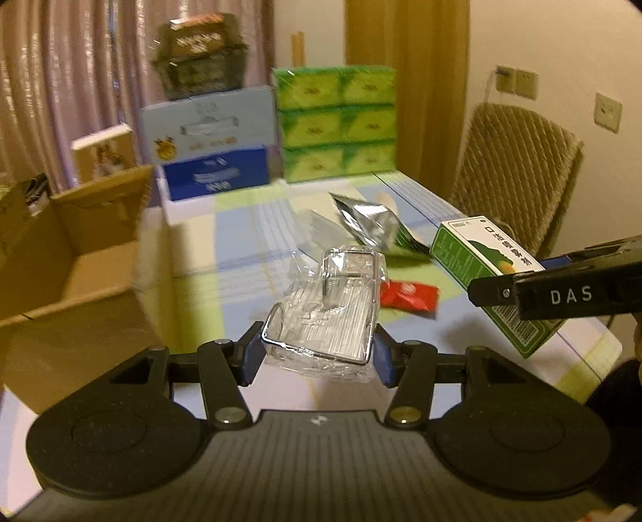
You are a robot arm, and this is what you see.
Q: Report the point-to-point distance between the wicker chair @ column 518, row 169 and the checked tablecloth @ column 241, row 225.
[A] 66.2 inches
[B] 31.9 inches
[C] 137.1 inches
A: B
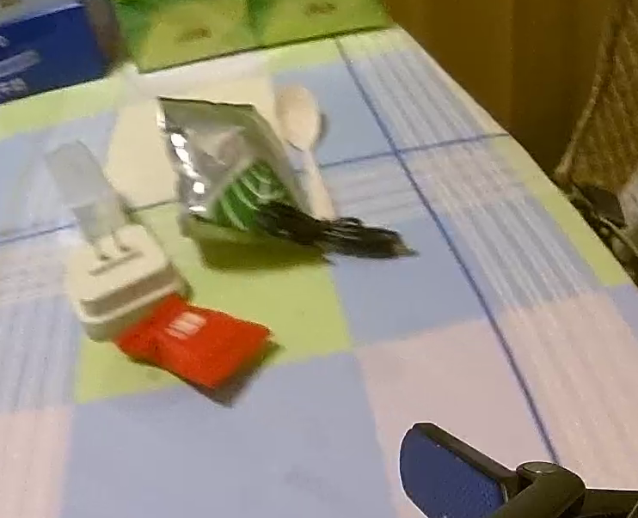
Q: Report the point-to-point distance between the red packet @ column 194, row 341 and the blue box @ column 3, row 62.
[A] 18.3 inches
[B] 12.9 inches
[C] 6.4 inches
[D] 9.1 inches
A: A
